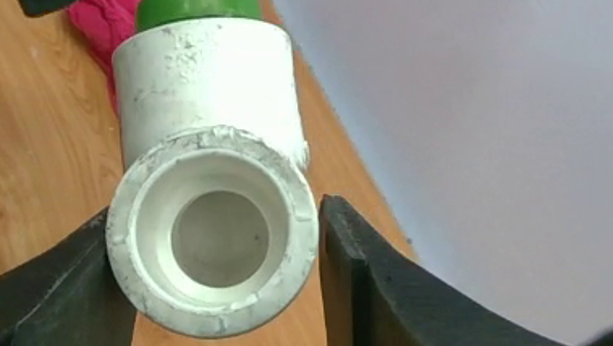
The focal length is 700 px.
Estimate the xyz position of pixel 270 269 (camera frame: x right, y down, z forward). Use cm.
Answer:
(-0.6, 1.6, 12.0)

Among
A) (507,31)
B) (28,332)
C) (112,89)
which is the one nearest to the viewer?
(28,332)

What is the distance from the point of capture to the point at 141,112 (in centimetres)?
13.1

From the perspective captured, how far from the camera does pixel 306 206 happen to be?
0.119 metres

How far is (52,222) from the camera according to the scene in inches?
17.86

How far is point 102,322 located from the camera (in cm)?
11.5

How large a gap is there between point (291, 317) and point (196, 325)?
0.462 m

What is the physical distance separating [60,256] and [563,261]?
65.4 cm

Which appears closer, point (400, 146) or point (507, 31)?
point (507, 31)

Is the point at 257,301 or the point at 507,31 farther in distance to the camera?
the point at 507,31

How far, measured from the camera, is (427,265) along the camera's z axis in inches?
30.37

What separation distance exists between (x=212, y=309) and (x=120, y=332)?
0.93 inches

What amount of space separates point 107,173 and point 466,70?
0.390 meters

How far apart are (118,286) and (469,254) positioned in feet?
2.134

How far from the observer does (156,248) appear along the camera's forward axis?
12.0 centimetres

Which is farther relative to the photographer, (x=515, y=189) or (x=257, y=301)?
(x=515, y=189)

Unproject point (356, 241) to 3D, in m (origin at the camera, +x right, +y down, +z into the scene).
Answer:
(0.008, 0.011, 0.117)

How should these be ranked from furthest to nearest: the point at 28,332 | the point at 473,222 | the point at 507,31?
the point at 473,222, the point at 507,31, the point at 28,332

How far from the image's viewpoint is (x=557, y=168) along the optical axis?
0.683 m

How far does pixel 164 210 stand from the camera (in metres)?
0.120

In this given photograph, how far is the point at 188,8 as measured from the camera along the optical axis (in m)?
0.134

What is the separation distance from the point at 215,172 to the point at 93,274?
0.027 m

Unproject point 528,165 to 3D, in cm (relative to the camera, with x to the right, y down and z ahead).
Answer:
(21.5, -0.8, 69.8)
